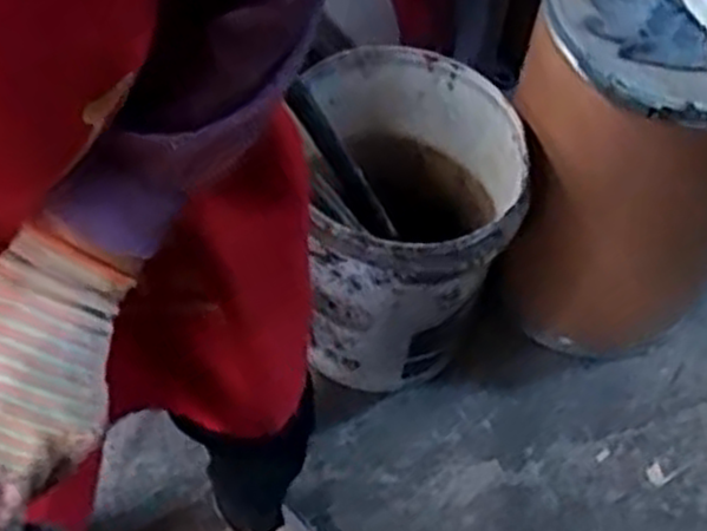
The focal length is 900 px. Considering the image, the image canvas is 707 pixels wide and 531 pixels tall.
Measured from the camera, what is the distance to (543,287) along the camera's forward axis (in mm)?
1262

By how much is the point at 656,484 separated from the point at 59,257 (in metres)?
1.019

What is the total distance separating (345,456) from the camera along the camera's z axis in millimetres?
1189

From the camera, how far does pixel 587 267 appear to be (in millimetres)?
1137

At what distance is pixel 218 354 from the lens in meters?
0.644

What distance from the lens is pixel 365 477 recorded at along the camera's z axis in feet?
3.864

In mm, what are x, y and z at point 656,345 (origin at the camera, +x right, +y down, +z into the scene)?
(451, 121, 1339)

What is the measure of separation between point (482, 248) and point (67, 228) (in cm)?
65.5

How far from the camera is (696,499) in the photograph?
3.917ft

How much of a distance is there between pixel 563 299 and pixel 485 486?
27.5cm

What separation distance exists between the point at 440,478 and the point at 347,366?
0.195 meters

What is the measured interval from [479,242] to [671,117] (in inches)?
9.18

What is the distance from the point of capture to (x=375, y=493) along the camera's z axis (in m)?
1.168

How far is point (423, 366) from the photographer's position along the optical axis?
1.205m

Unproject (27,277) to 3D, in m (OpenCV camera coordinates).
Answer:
(-0.144, 0.006, 0.398)

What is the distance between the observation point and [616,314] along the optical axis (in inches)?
44.30

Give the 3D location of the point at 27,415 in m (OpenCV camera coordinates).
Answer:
(-0.139, 0.065, 0.381)
